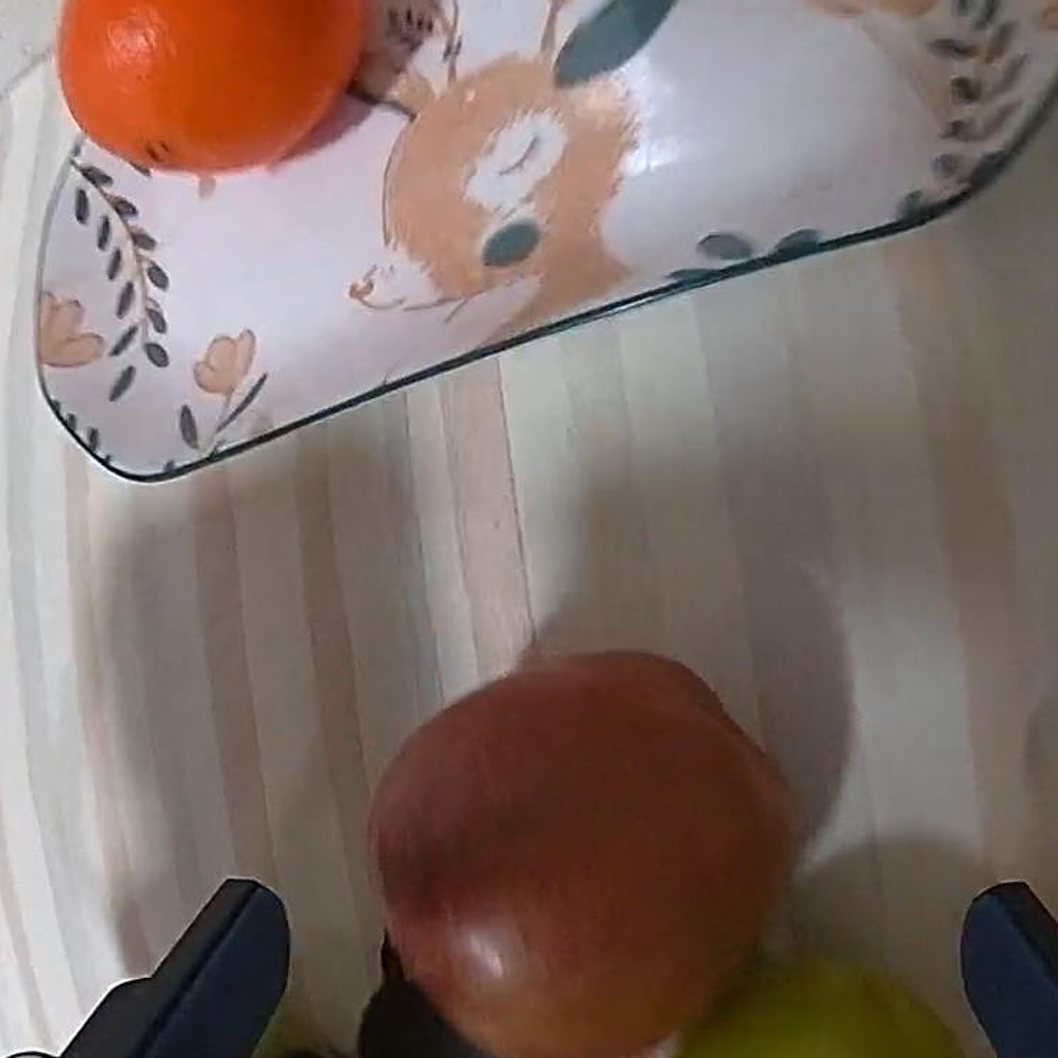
> which one is more distant the brown round fruit at x=584, y=845 or the floral oval plate
the floral oval plate
> At what distance from the camera does the large orange at x=211, y=30 appear?
roughly 0.131 m
> How wide must the gripper open to fit around the brown round fruit at x=584, y=845?
roughly 0.063 m
> Roughly how far is the brown round fruit at x=584, y=845 from the floral oval plate at x=553, y=141 in the actual scene?
roughly 0.143 m
